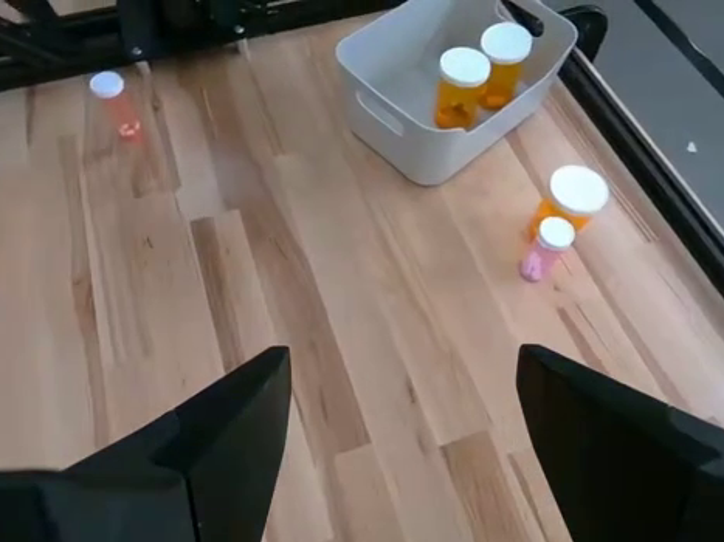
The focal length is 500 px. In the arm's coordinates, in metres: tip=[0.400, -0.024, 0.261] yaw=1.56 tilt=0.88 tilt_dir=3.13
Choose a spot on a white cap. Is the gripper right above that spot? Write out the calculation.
White cap: pixel (465, 67)
Spot straight below the gripper: (379, 501)
Offset right in the picture: about 0.079 m
Offset up in the picture: about 0.342 m
Picture right, in the arm's axes = (cos(yaw), sin(yaw)) = (cos(1.56), sin(1.56)) = (0.011, 1.000)
Picture up, in the arm's axes = (-sin(yaw), cos(yaw)) = (-1.000, 0.011)
Move = offset right * picture right + offset up * picture up = 0.079 * (0.011, 1.000) + 0.342 * (-1.000, 0.011) = (-0.341, 0.083) m
Goal = tip + move = (0.400, -0.024) + (-0.341, 0.083) = (0.059, 0.059) m
Distance to move = sqrt((-0.341)^2 + 0.083^2) = 0.351 m
Lined up (within 0.02 m)? 0.351 >= 0.02, so no
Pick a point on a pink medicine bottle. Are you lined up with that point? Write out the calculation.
Pink medicine bottle: pixel (555, 233)
Spot straight below the gripper: (379, 501)
Offset right in the picture: about 0.133 m
Offset up in the picture: about 0.178 m
Picture right, in the arm's axes = (cos(yaw), sin(yaw)) = (cos(1.56), sin(1.56)) = (0.011, 1.000)
Picture up, in the arm's axes = (-sin(yaw), cos(yaw)) = (-1.000, 0.011)
Move = offset right * picture right + offset up * picture up = 0.133 * (0.011, 1.000) + 0.178 * (-1.000, 0.011) = (-0.177, 0.135) m
Goal = tip + move = (0.400, -0.024) + (-0.177, 0.135) = (0.223, 0.111) m
Distance to move = sqrt((-0.177)^2 + 0.135^2) = 0.223 m
Lined up (within 0.02 m)? 0.223 >= 0.02, so no
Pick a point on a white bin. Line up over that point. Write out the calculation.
White bin: pixel (389, 53)
Spot straight below the gripper: (379, 501)
Offset right in the picture: about 0.015 m
Offset up in the picture: about 0.391 m
Picture right, in the arm's axes = (cos(yaw), sin(yaw)) = (cos(1.56), sin(1.56)) = (0.011, 1.000)
Picture up, in the arm's axes = (-sin(yaw), cos(yaw)) = (-1.000, 0.011)
Move = offset right * picture right + offset up * picture up = 0.015 * (0.011, 1.000) + 0.391 * (-1.000, 0.011) = (-0.391, 0.019) m
Goal = tip + move = (0.400, -0.024) + (-0.391, 0.019) = (0.009, -0.005) m
Distance to move = sqrt((-0.391)^2 + 0.019^2) = 0.391 m
Already lined up (within 0.02 m)? 0.391 >= 0.02, so no
